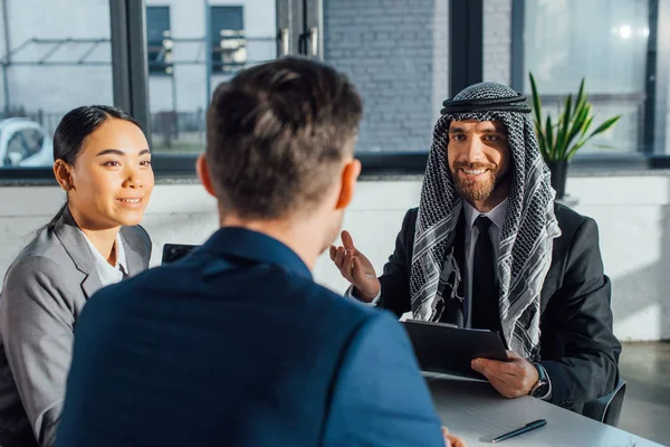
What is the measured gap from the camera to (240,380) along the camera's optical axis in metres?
0.73

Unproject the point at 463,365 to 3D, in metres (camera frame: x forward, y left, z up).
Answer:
(1.75, -0.29, -0.32)

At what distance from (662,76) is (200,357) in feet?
14.9

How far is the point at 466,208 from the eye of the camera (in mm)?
2234

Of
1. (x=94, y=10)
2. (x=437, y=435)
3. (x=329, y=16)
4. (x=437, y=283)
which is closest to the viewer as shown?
(x=437, y=435)

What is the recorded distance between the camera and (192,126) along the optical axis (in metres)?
4.52

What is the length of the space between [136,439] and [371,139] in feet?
15.6

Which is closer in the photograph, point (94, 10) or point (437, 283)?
point (437, 283)

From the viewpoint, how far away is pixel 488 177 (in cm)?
213

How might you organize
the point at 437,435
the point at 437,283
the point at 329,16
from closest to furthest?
the point at 437,435
the point at 437,283
the point at 329,16

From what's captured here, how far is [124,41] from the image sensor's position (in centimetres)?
427

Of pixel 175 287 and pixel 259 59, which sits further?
pixel 259 59

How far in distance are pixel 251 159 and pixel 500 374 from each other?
3.53 ft

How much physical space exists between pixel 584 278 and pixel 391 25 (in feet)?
11.8

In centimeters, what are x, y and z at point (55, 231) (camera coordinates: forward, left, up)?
(171, 60, -2)

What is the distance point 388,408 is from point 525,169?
4.88 feet

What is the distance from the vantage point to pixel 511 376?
5.57ft

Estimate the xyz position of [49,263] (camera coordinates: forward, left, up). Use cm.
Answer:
(159, 58, -8)

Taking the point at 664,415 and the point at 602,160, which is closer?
the point at 664,415

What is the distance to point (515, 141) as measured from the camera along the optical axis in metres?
2.09

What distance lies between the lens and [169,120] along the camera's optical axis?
14.8ft

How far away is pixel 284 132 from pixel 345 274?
1.31 m

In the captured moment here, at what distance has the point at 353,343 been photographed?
2.35 feet
